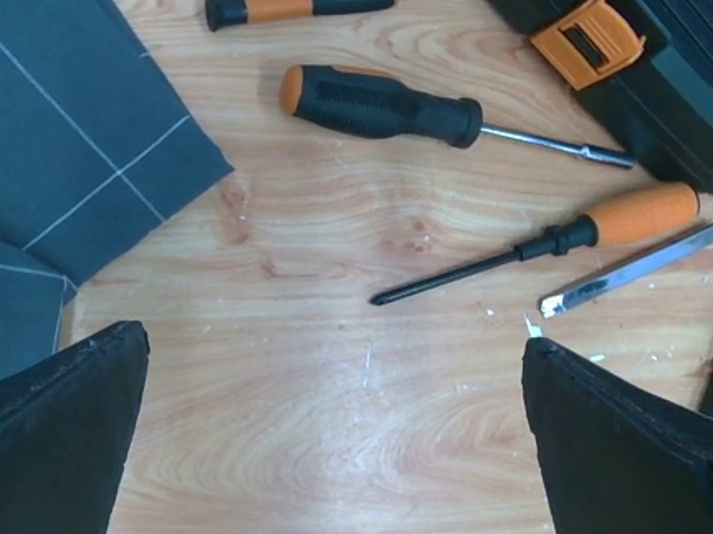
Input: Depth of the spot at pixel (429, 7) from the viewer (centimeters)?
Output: 32.9cm
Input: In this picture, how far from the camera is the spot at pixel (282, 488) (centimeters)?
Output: 29.5cm
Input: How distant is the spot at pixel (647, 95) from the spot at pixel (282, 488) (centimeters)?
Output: 25.5cm
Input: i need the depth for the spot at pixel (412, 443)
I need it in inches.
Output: 12.5in
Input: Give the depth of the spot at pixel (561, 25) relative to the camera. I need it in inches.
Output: 12.2in
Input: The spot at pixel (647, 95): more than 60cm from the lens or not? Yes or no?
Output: no
